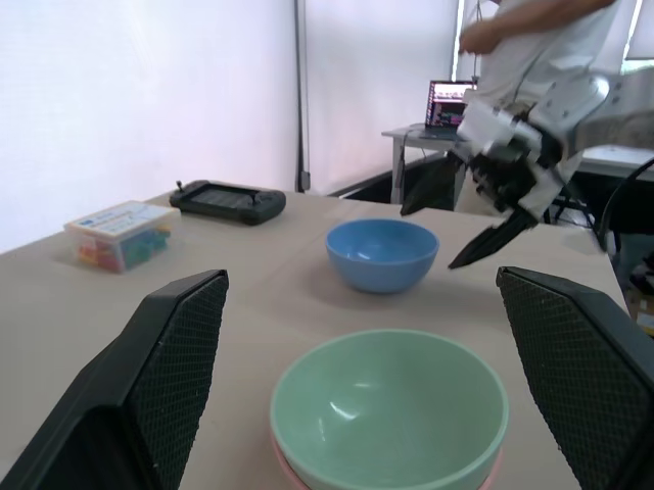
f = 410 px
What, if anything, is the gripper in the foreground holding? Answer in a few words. Nothing visible; its jaws are open.
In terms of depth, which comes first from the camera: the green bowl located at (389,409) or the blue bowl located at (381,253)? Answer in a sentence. The green bowl is in front.
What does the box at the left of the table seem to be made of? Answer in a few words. Clear plastic
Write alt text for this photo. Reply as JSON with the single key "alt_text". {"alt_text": "A wrist camera view of bowls on a pale table, with another robot arm and a person in the background."}
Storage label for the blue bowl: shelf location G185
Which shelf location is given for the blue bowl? The blue bowl's shelf location is G185.
